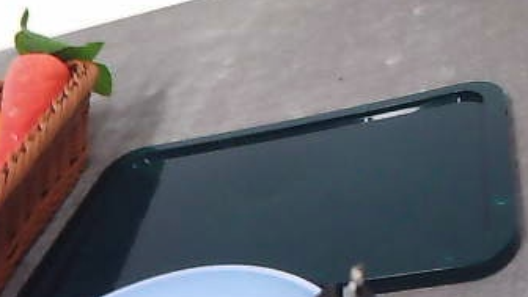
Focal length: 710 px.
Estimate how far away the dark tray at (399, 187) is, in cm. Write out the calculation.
Actual size: about 26.2 cm
Edge pixels: (53, 245), (516, 173)
Size in the image = sqrt((516 - 53)^2 + (245 - 173)^2) = 469 px
Depth = focal length * actual size / size in the image = 710 * 26.2 / 469 = 39.7 cm
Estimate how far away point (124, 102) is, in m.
0.58
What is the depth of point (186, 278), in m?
0.32
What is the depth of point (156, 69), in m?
0.62
